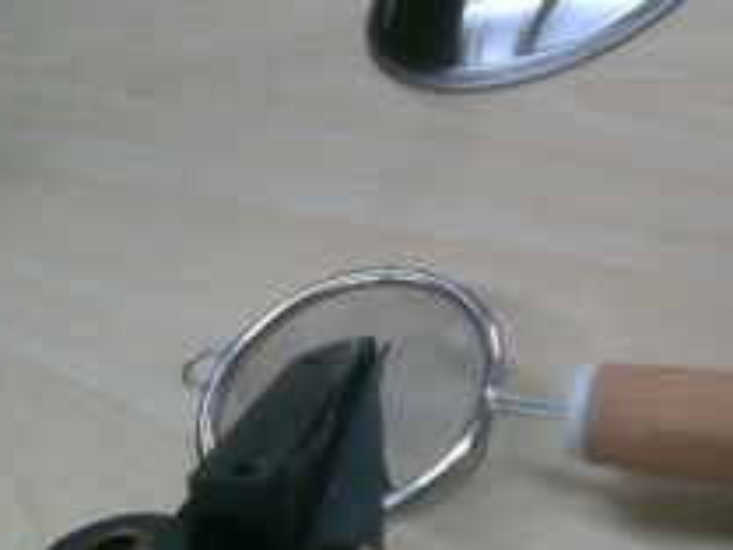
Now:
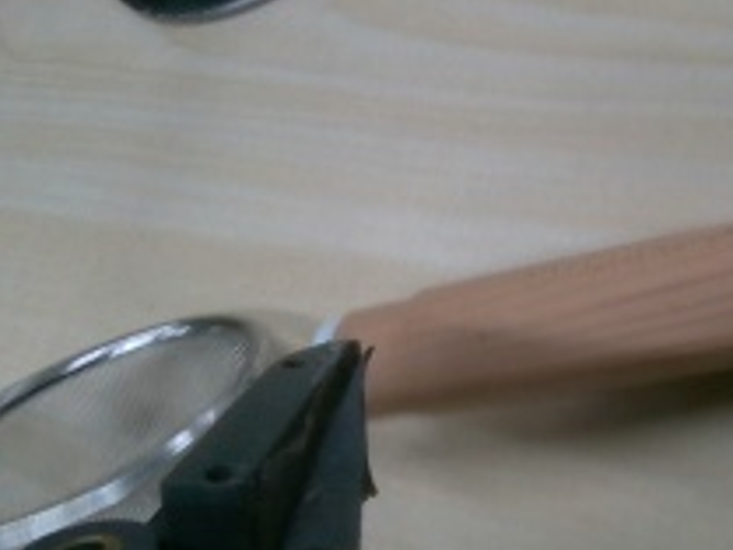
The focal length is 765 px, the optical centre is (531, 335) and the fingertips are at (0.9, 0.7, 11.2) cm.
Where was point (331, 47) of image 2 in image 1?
[570, 120]
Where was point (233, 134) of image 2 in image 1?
[474, 169]
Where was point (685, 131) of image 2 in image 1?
out of view
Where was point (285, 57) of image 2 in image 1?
[528, 123]
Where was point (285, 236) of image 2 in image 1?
[517, 241]
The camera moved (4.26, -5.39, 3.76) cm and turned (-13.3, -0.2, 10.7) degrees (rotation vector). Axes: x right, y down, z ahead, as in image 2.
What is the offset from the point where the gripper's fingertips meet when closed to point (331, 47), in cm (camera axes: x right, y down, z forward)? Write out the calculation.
Match in image 1: (570, 120)
Lens distortion: small
Without the rotation = (570, 120) rotated by (13.3, 0.2, -10.7) degrees = (514, -92)
Parallax in x = 514 - 331 = 183 px
Pixels from centre = 514 - 531 = -17 px
Depth = (focal length * move right - pixels from centre * move ahead) / parallax = (765 * 4.26 - (-17) * 3.76) / 183 = (3258.9 - (-63.92)) / 183 = 3322.82 / 183 = 18.2 cm
Right of the camera = (x - centre x) * depth / focal length = (331 - 531) * 18.2 / 765 = -4.8 cm
Down from the camera = (y - centre y) * depth / focal length = (47 - 335) * 18.2 / 765 = -6.9 cm
From the fingertips = (right, down, depth) - fingertips = (-4.8, -6.9, 18.2) - (0.9, 0.7, 11.2) = (-5.7, -7.6, 7.0) cm
Between the fingers? no
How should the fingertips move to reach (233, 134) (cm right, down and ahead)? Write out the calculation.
Match in image 1: (474, 169)
Lens distortion: small
Without the rotation = (474, 169) rotated by (13.3, 0.2, -10.7) degrees = (422, -14)
Parallax in x = 422 - 233 = 189 px
Pixels from centre = 422 - 531 = -109 px
Depth = (focal length * move right - pixels from centre * move ahead) / parallax = (765 * 4.26 - (-109) * 3.76) / 189 = (3258.9 - (-409.84)) / 189 = 3668.74 / 189 = 19.4 cm
Right of the camera = (x - centre x) * depth / focal length = (233 - 531) * 19.4 / 765 = -7.6 cm
Down from the camera = (y - centre y) * depth / focal length = (134 - 335) * 19.4 / 765 = -5.1 cm
From the fingertips = (right, down, depth) - fingertips = (-7.6, -5.1, 19.4) - (0.9, 0.7, 11.2) = (-8.5, -5.8, 8.2) cm
Between the fingers? no
